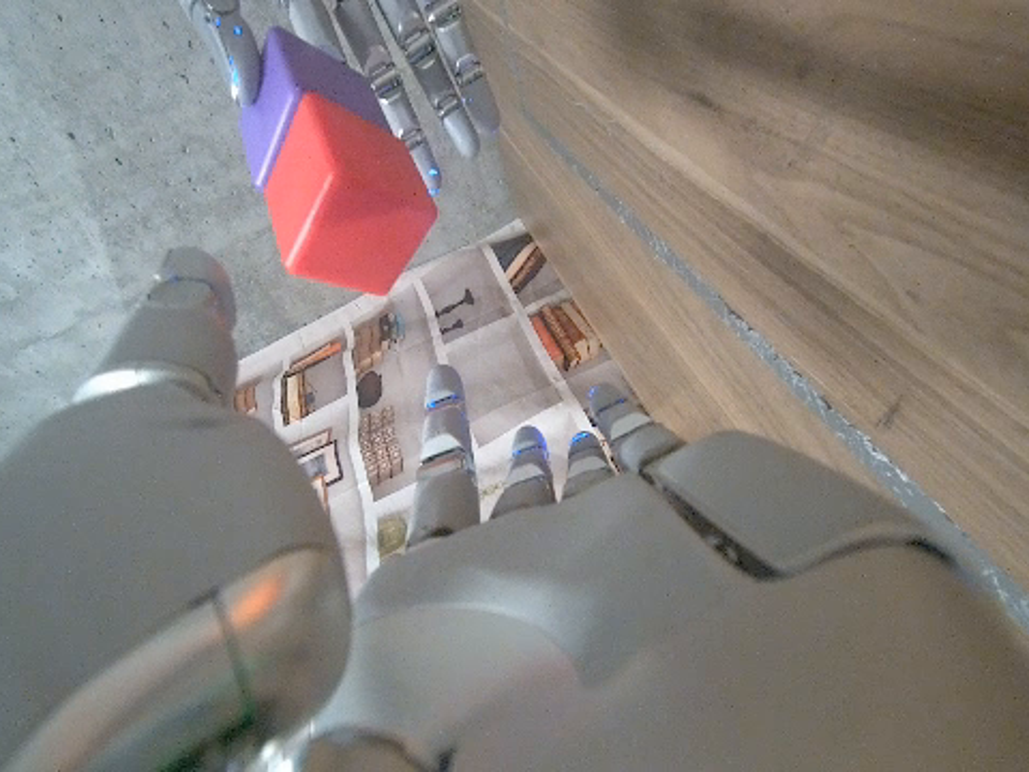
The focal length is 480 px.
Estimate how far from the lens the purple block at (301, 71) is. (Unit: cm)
16.7 centimetres from the camera.

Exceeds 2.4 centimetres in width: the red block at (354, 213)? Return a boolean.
True

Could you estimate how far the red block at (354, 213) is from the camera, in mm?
About 150 millimetres from the camera.

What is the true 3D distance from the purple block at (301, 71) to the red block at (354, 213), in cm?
It's about 5.9 centimetres.

